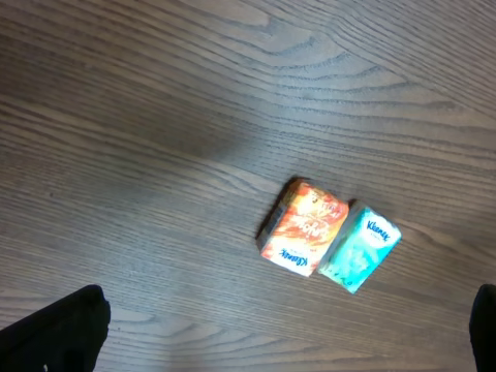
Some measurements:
1. Give me the width of the orange packet seen at (308, 216), please. Tell me briefly.
About 0.058 m across.
2. Tell me the distance from the camera to the green packet seen at (368, 238). Tell me briefly.
I'd say 0.298 m.
3. Find the true width of the green packet seen at (368, 238). Tell me briefly.
Somewhere near 0.047 m.
4. how far is it the green packet seen at (368, 238) to the orange packet seen at (308, 216)
Tell me briefly.
I get 0.060 m.
5. Measure the green packet seen at (368, 238) for me, longest side. Tell me briefly.
It measures roughly 0.074 m.
